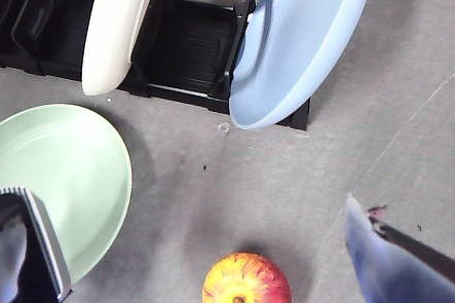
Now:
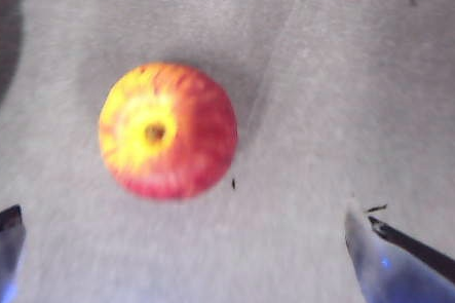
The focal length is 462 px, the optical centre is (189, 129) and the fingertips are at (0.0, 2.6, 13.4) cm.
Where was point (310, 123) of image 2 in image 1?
out of view
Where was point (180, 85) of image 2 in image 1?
[258, 274]
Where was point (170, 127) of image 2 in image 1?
[249, 300]
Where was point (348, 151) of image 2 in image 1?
out of view
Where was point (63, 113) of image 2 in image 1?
[172, 266]
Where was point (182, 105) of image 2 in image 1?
[258, 287]
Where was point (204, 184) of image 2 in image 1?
out of view
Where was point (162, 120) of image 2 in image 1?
[245, 294]
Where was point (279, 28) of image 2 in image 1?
[326, 230]
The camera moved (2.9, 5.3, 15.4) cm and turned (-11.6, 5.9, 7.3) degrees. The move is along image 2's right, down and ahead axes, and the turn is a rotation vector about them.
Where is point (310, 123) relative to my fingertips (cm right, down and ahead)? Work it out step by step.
Same point in image 1: out of view, so can't triangulate
Estimated depth ≈ 27.3 cm
Right of the camera = (x - centre x) · depth / focal length = (310 - 189) · 27.3 / 462 = 7.2 cm
Down from the camera = (y - centre y) · depth / focal length = (123 - 129) · 27.3 / 462 = -0.4 cm
Offset = (right, down, depth) - fingertips = (7.2, -0.4, 27.3) - (0.0, 2.6, 13.4) = (7.2, -3.0, 13.9) cm
Would the fingertips close on that exact spot? no
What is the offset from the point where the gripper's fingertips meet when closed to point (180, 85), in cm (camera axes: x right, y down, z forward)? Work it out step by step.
Same point in image 1: (258, 274)
Lens distortion: small
With the camera's turn undone = (258, 274) rotated by (11.6, -5.9, -7.3) degrees = (219, 169)
Disparity in y = 169 - 85 = 84 px
Pixels from centre = 169 - 129 = 40 px
Depth = (focal length · move down - pixels from centre · move ahead) / disparity = (462 · 5.3 - 40 · 15.4) / 84 = (2448.6 - 616) / 84 = 1832.6 / 84 = 21.8 cm
Right of the camera = (x - centre x) · depth / focal length = (180 - 189) · 21.8 / 462 = -0.4 cm
Down from the camera = (y - centre y) · depth / focal length = (85 - 129) · 21.8 / 462 = -2.1 cm
Offset = (right, down, depth) - fingertips = (-0.4, -2.1, 21.8) - (0.0, 2.6, 13.4) = (-0.4, -4.7, 8.4) cm
Would the fingertips close on that exact spot? no
